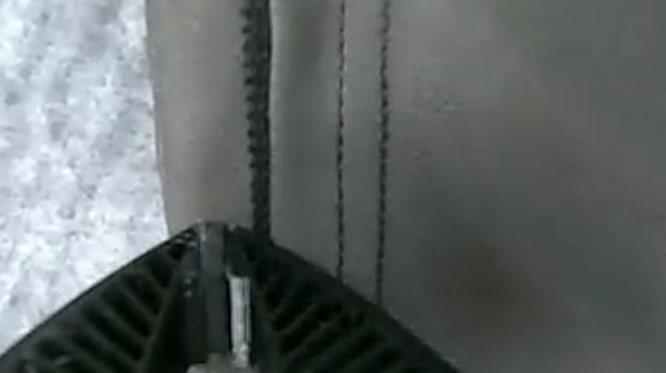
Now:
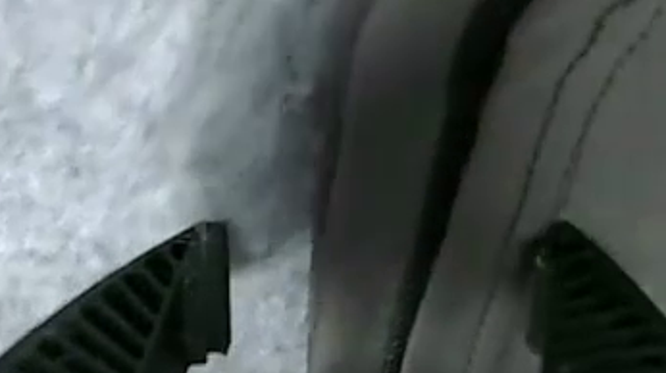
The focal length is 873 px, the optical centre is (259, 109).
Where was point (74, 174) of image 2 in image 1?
out of view
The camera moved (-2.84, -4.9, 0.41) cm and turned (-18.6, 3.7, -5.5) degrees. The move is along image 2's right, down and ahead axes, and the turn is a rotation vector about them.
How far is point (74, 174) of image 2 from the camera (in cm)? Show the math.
In image 1: out of view, so can't triangulate
Estimated depth ≈ 11.8 cm
